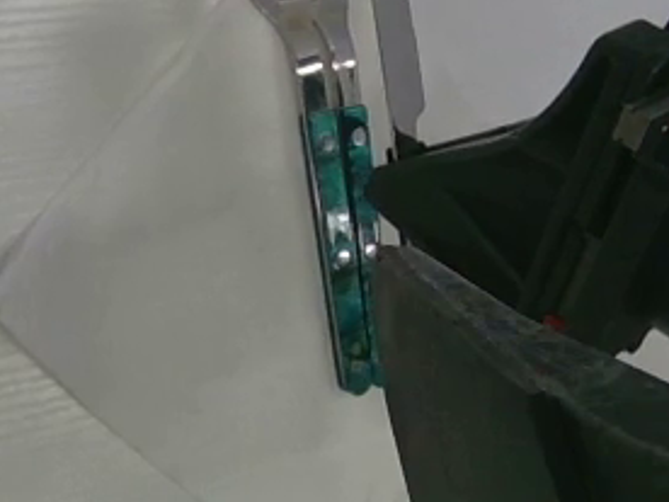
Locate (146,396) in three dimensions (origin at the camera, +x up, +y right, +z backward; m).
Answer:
(-0.052, -0.068, -0.342)

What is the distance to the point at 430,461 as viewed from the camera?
0.408 ft

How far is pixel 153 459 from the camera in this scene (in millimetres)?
346

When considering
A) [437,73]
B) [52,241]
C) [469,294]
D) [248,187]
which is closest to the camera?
[469,294]

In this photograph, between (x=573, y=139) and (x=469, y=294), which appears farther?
(x=573, y=139)

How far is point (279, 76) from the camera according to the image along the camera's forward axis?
0.36 m

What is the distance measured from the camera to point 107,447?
335 mm

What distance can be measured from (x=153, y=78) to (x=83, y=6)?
0.119 feet

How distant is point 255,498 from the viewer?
0.38m

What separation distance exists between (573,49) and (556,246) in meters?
0.23

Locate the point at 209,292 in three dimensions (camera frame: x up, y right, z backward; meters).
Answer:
(-0.015, -0.047, -0.353)

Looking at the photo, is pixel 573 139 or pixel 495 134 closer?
pixel 573 139

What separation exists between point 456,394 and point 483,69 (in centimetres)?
33.5

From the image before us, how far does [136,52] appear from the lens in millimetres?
325

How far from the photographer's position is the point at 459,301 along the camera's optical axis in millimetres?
120

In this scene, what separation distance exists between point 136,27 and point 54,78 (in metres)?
0.04

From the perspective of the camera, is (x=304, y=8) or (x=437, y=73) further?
(x=437, y=73)

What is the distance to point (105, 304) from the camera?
0.33m

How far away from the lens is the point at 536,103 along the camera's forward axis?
0.45 m

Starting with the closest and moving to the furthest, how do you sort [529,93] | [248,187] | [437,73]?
[248,187], [437,73], [529,93]

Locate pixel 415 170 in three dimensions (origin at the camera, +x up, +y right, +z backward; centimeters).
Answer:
(2.6, 2.5, -31.0)

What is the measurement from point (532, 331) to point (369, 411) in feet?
1.00

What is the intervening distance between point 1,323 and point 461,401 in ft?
0.76
